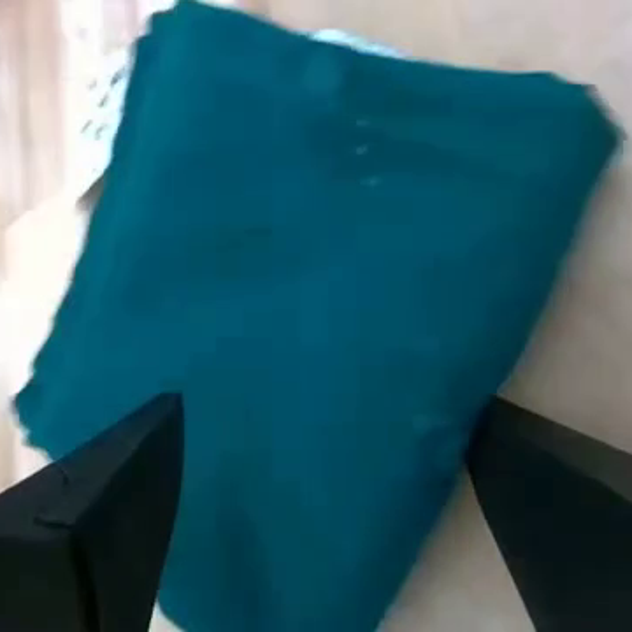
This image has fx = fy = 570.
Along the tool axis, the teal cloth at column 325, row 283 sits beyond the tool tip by 1.1 centimetres.
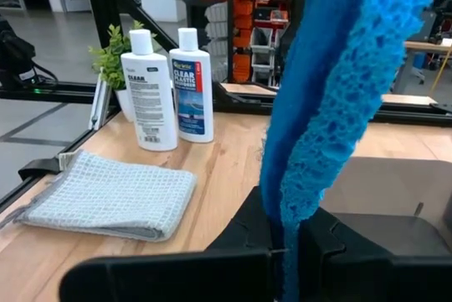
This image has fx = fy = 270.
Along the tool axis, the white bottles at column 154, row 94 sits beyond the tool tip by 29.9 centimetres.
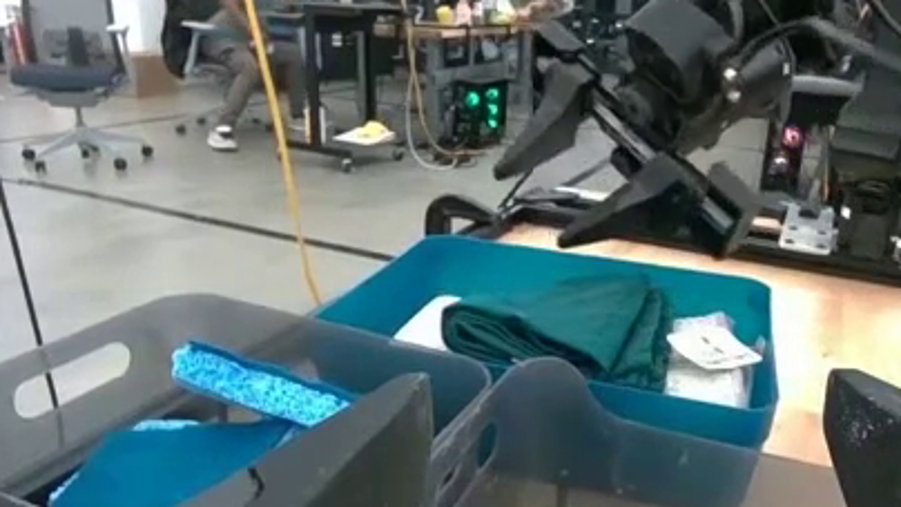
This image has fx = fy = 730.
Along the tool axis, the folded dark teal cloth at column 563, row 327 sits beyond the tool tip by 24.8 centimetres.
